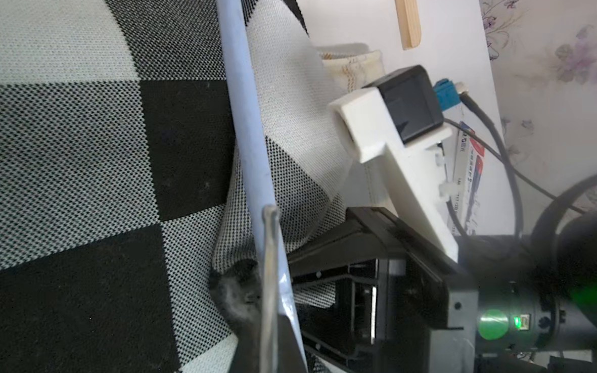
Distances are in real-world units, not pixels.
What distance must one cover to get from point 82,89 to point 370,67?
26.2 cm

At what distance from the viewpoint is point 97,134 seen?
0.518 ft

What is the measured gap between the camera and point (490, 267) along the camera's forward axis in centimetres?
19.3

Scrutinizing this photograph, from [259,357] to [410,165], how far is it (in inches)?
4.56

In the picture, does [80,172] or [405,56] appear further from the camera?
[405,56]

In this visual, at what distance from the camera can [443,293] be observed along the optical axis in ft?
0.503

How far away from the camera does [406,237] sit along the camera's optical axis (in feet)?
0.609

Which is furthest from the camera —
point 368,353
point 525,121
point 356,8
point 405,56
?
point 525,121

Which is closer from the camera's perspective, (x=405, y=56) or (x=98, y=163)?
(x=98, y=163)

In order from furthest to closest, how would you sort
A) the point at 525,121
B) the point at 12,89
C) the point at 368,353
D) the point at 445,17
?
the point at 525,121 → the point at 445,17 → the point at 368,353 → the point at 12,89

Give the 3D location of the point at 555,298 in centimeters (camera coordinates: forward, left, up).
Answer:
(19.0, -12.7, -5.0)

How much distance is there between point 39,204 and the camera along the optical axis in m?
0.143

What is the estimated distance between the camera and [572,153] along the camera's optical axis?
0.640 m

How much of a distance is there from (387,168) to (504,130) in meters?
0.641

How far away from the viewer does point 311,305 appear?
19.8cm

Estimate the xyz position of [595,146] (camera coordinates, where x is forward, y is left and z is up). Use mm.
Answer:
(617, -497, 68)

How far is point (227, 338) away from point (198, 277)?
4.1 cm

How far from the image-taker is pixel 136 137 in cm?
17.0

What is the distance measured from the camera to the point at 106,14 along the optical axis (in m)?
0.167

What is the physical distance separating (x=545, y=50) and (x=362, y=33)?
468 millimetres

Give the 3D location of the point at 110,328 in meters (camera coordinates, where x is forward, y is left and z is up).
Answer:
(0.165, 0.090, -0.063)

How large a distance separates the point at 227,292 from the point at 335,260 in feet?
0.203

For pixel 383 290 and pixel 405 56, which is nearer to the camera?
pixel 383 290
